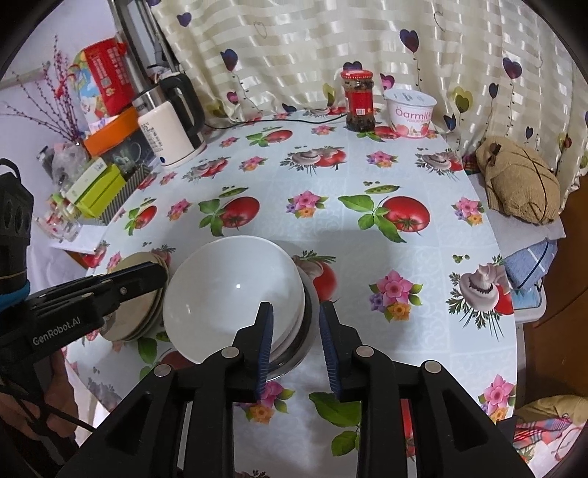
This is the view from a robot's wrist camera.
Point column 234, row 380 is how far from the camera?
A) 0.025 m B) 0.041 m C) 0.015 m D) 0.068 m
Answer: D
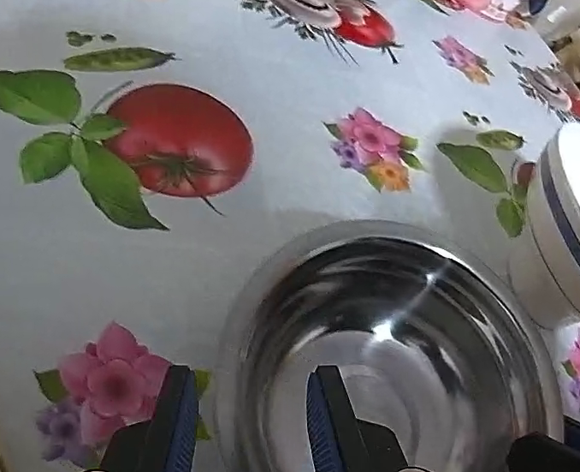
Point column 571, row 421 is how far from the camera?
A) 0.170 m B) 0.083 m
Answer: A
